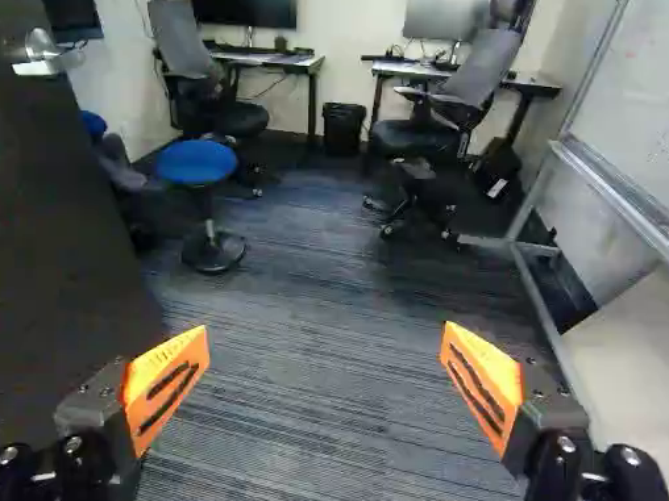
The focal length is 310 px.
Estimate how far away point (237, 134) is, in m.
1.827
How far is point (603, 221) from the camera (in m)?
1.426
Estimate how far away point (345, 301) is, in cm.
146.4
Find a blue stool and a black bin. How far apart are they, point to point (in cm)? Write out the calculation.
Blue stool: at (194, 165), depth ≈ 125.5 cm
Black bin: at (343, 119), depth ≈ 263.6 cm
Gap across the image ≈ 106.3 cm
Depth gap = 263.6 - 125.5 = 138.1 cm
Total distance = sqrt(gap across the image^2 + depth gap^2) = sqrt(106.3^2 + 138.1^2) = 174.3 cm
